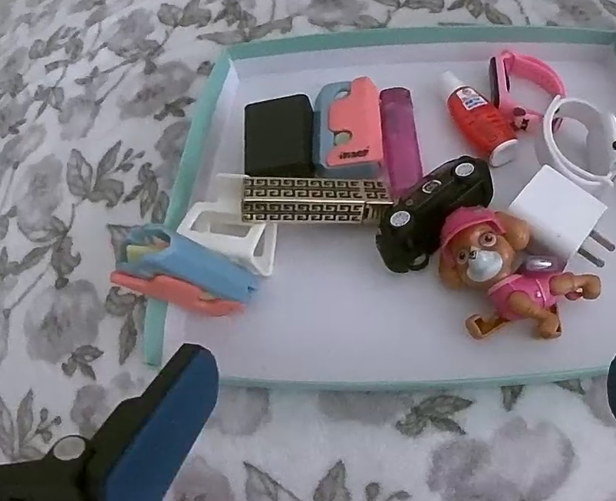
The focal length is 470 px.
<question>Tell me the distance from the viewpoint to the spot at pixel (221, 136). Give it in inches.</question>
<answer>It's roughly 12.4 inches from the lens.</answer>
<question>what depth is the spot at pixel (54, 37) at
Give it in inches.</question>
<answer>I'd say 18.6 inches.</answer>
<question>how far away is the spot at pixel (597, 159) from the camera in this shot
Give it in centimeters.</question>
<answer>Depth: 22.5 centimeters.</answer>
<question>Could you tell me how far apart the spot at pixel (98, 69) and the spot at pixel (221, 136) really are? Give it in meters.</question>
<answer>They're about 0.197 meters apart.</answer>
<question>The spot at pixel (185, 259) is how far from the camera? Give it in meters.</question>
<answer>Its depth is about 0.210 meters.</answer>
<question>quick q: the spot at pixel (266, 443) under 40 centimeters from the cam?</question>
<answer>Yes.</answer>
